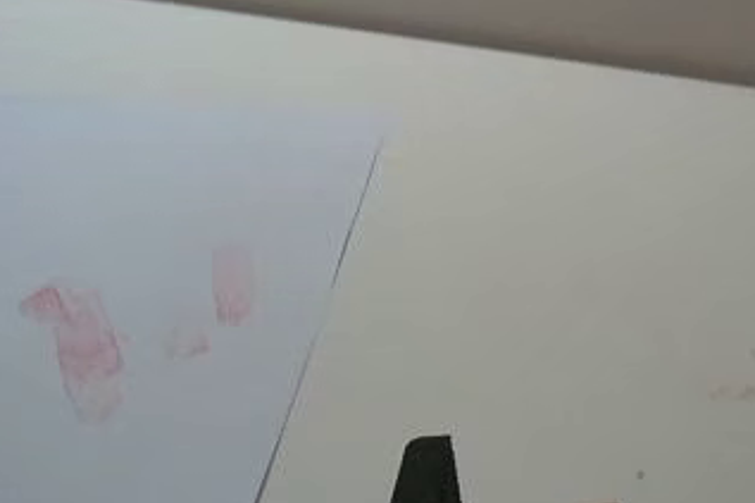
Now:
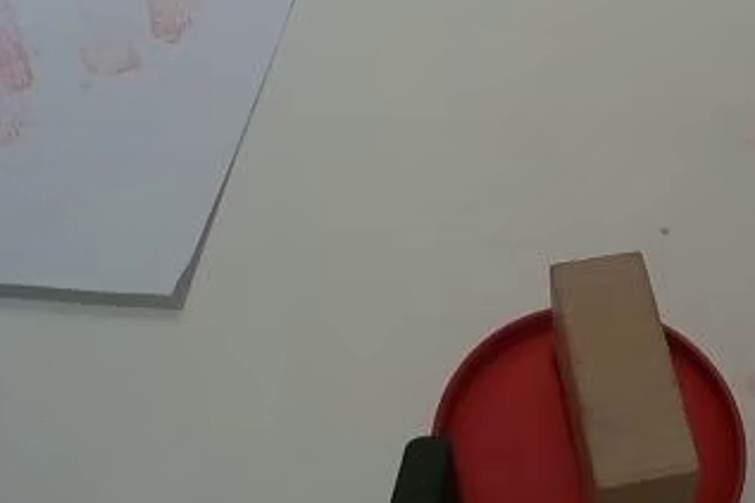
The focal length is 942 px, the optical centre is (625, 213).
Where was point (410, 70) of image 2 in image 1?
[428, 341]
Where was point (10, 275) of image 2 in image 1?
out of view
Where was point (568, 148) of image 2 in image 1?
[558, 405]
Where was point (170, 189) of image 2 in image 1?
[232, 455]
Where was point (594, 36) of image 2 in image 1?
[580, 305]
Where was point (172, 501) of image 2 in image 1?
out of view
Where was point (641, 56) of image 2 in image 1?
[619, 319]
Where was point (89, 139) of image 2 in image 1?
[166, 414]
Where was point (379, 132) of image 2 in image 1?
[403, 397]
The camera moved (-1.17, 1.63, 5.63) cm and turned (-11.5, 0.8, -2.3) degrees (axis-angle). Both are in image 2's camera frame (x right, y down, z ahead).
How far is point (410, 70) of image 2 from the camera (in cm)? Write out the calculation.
In image 1: (428, 341)
Lens distortion: small
Corrected for the turn = (428, 341) rotated by (11.5, -0.8, 2.3) degrees = (414, 143)
Shift in y = 143 − 70 = 73 px
Pixels from centre = 143 − 213 = -70 px
Depth = (focal length × move down − pixels from centre × move ahead) / shift = (942 × 1.63 − (-70) × 5.63) / 73 = (1535.46 − (-394.1)) / 73 = 1929.56 / 73 = 26.4 cm
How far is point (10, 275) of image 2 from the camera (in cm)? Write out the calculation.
In image 1: out of view, so can't triangulate
Depth by eye ≈ 20.9 cm
